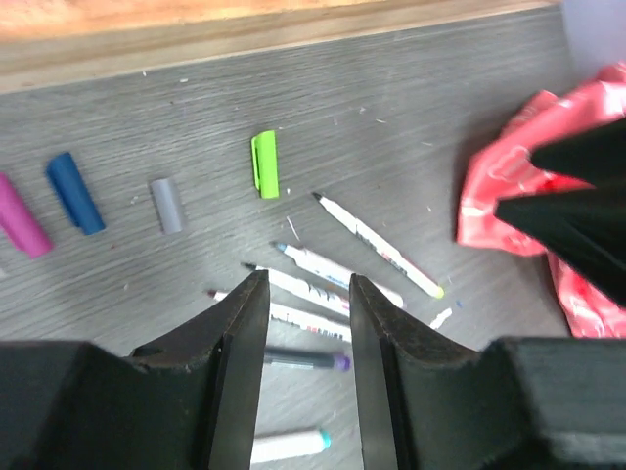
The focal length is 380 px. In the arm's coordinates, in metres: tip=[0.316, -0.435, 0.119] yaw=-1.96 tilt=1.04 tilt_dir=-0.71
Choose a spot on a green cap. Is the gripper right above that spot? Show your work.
Green cap: at (264, 142)
Going straight down, the gripper lands at: (232, 274)
Gap right in the picture ~ 0.014 m
Gap up in the picture ~ 0.081 m
Picture right, in the arm's axes = (cos(yaw), sin(yaw)) = (cos(-1.96), sin(-1.96)) = (-0.379, -0.925)
Picture up, in the arm's axes = (-sin(yaw), cos(yaw)) = (0.925, -0.379)
Move = gap right * picture right + gap up * picture up = 0.014 * (-0.379, -0.925) + 0.081 * (0.925, -0.379) = (0.070, -0.044) m
Target = tip + move = (0.316, -0.435) + (0.070, -0.044) = (0.386, -0.479) m
Length of the move = sqrt(0.070**2 + (-0.044)**2) = 0.083 m
Lined up (within 0.02 m)? 0.083 >= 0.02, so no
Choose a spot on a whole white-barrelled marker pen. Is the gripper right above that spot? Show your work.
Whole white-barrelled marker pen: at (350, 222)
Going straight down, the gripper lands at: (232, 274)
Gap right in the picture ~ 0.081 m
Gap up in the picture ~ 0.037 m
Picture right, in the arm's axes = (cos(yaw), sin(yaw)) = (cos(-1.96), sin(-1.96)) = (-0.379, -0.925)
Picture up, in the arm's axes = (-sin(yaw), cos(yaw)) = (0.925, -0.379)
Move = gap right * picture right + gap up * picture up = 0.081 * (-0.379, -0.925) + 0.037 * (0.925, -0.379) = (0.004, -0.089) m
Target = tip + move = (0.316, -0.435) + (0.004, -0.089) = (0.320, -0.524) m
Length of the move = sqrt(0.004**2 + (-0.089)**2) = 0.089 m
Lined up (within 0.02 m)? 0.089 >= 0.02, so no
